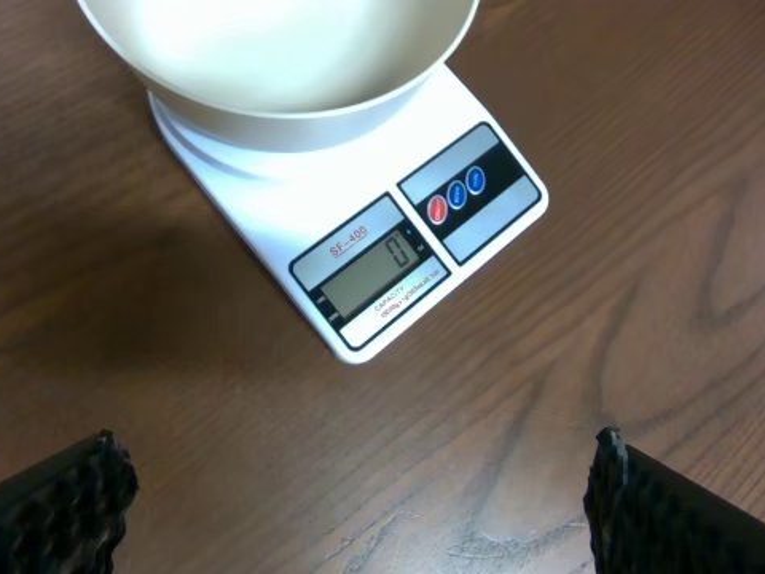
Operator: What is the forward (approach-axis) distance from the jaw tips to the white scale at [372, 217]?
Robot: Roughly 190 millimeters ahead of the tips.
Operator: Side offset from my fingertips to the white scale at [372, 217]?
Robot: About 4 millimeters to the right, I think.
